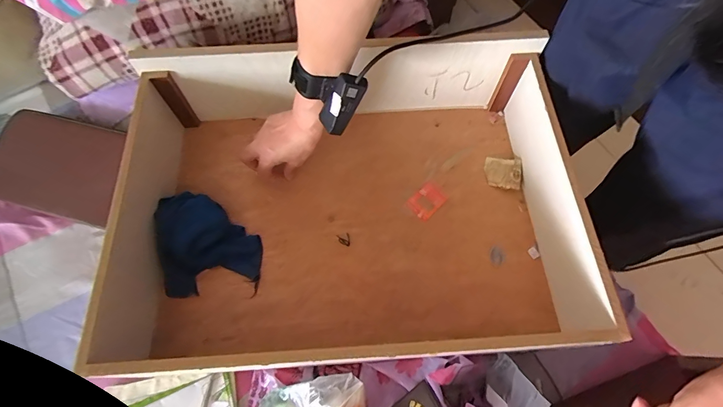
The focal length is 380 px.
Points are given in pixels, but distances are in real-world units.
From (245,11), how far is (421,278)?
0.49 m

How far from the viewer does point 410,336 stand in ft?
1.68

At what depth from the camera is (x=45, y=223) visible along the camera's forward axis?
616 millimetres

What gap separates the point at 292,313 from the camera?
513mm

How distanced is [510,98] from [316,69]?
0.37 meters

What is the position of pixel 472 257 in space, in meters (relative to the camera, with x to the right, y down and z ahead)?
(0.162, 0.079, 0.555)

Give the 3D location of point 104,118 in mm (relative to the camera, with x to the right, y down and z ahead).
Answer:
(-448, -148, 661)

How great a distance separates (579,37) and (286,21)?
17.29 inches

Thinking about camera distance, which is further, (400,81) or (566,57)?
(400,81)

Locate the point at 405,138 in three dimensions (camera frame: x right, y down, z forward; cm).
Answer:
(7.3, -10.7, 62.9)

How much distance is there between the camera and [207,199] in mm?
569

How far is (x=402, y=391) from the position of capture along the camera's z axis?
0.47 metres

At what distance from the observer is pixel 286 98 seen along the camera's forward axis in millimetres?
603

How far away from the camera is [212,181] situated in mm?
599

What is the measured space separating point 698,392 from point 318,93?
1.392 ft

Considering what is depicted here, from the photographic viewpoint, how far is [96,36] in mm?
546

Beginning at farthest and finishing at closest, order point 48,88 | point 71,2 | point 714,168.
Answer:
1. point 48,88
2. point 71,2
3. point 714,168

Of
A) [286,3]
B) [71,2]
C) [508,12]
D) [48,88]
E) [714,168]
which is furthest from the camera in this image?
[508,12]

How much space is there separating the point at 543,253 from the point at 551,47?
11.46 inches

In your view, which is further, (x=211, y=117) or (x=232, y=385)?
(x=211, y=117)

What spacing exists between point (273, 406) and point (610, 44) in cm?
58.5

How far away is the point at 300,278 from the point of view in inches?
21.09

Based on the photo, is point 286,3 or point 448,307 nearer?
point 448,307
